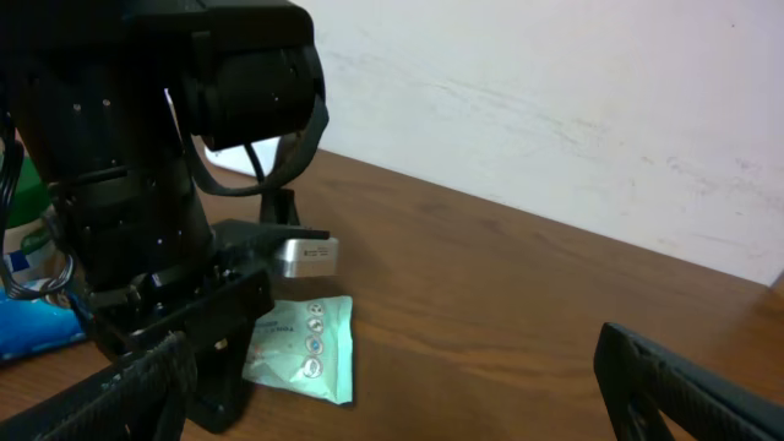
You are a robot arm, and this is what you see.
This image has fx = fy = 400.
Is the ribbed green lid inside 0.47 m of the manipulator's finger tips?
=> yes
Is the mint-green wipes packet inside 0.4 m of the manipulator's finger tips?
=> yes
